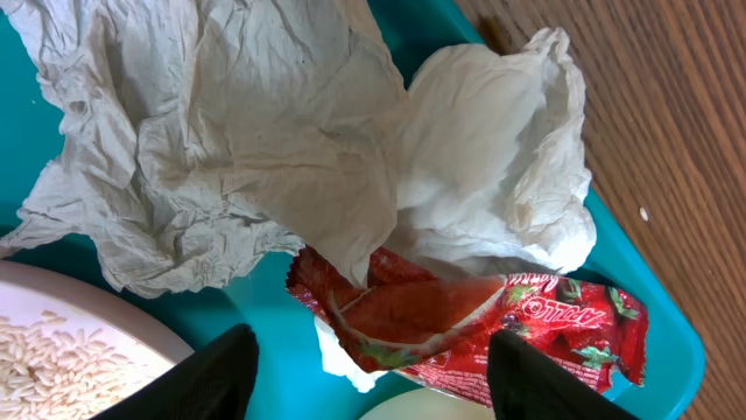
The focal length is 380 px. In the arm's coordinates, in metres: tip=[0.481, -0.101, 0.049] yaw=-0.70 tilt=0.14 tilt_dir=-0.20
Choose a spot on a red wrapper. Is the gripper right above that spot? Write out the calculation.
Red wrapper: pixel (415, 324)
Where the gripper would land: (365, 315)
Error right in the image ≈ 0.015 m
Error up in the image ≈ -0.006 m
Image right, in the arm's axes = (cos(yaw), sin(yaw)) = (cos(-0.70), sin(-0.70)) = (0.765, -0.644)
Image up, in the arm's axes = (-sin(yaw), cos(yaw)) = (0.644, 0.765)
Move = error right * image right + error up * image up = 0.015 * (0.765, -0.644) + (-0.006) * (0.644, 0.765) = (0.008, -0.014) m
Goal = tip + move = (0.481, -0.101) + (0.008, -0.014) = (0.489, -0.115) m
Length of the move = sqrt(0.008^2 + (-0.014)^2) = 0.016 m
Lined up (within 0.02 m)? 0.016 < 0.02, so yes
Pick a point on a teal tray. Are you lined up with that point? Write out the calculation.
Teal tray: pixel (298, 392)
Where the gripper would land: (365, 315)
Error right in the image ≈ -0.025 m
Error up in the image ≈ -0.070 m
Image right, in the arm's axes = (cos(yaw), sin(yaw)) = (cos(-0.70), sin(-0.70)) = (0.765, -0.644)
Image up, in the arm's axes = (-sin(yaw), cos(yaw)) = (0.644, 0.765)
Move = error right * image right + error up * image up = -0.025 * (0.765, -0.644) + (-0.070) * (0.644, 0.765) = (-0.064, -0.037) m
Goal = tip + move = (0.481, -0.101) + (-0.064, -0.037) = (0.417, -0.138) m
Length of the move = sqrt((-0.064)^2 + (-0.037)^2) = 0.074 m
Lined up (within 0.02 m)? 0.074 >= 0.02, so no
